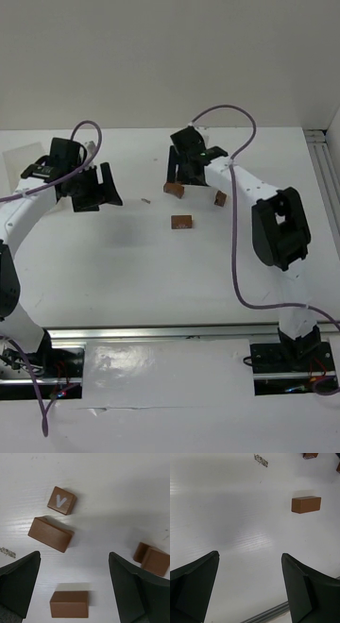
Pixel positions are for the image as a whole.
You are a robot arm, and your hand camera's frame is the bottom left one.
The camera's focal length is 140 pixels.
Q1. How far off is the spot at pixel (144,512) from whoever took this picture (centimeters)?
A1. approximately 21.0 cm

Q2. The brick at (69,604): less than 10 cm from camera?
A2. nope

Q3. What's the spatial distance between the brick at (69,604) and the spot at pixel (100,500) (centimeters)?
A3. approximately 16.5 cm

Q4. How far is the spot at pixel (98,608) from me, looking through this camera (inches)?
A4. approximately 9.6 in

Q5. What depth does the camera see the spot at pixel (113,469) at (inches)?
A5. approximately 7.9 in

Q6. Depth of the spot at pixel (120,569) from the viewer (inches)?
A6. approximately 4.4 in

